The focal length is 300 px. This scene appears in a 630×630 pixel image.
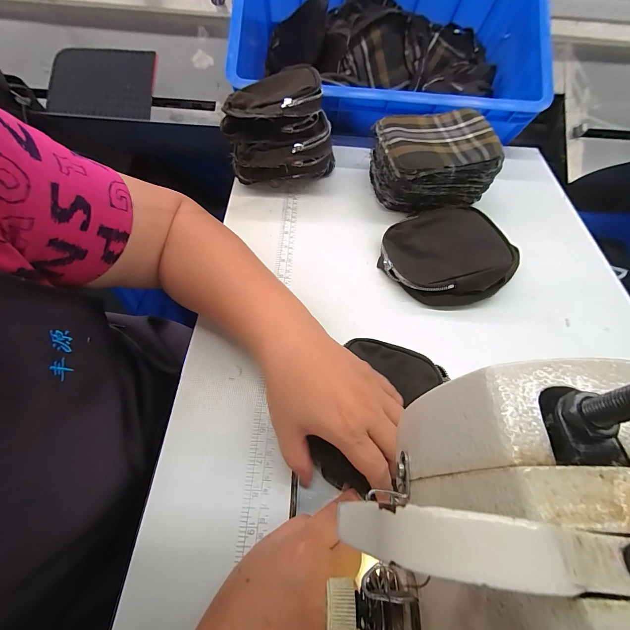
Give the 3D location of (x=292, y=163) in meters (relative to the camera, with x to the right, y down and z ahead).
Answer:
(-0.031, -0.211, 0.423)

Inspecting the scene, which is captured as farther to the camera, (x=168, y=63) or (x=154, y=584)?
(x=168, y=63)

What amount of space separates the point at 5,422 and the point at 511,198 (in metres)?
0.636

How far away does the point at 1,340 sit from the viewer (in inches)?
7.58

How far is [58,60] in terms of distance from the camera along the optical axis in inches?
26.36

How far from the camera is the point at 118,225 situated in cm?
25.9

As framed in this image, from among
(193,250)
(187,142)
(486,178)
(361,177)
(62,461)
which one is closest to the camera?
(62,461)

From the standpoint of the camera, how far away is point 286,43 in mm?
638

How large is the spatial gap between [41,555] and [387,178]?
19.84 inches

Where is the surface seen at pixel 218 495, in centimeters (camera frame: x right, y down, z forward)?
(-8.1, 15.1, 25.5)

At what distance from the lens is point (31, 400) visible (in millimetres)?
204

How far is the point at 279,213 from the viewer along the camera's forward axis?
0.442m

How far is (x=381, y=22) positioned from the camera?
20.20 inches

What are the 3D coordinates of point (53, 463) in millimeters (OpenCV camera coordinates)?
(-179, 102, 208)

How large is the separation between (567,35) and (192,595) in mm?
1309

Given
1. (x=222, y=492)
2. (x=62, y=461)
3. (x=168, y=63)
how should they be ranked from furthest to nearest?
1. (x=168, y=63)
2. (x=222, y=492)
3. (x=62, y=461)

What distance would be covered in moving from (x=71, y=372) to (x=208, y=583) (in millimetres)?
189

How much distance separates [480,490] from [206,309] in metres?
0.278

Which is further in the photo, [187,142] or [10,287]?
[187,142]

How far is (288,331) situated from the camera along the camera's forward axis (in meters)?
0.242

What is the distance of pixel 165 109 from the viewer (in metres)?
0.675
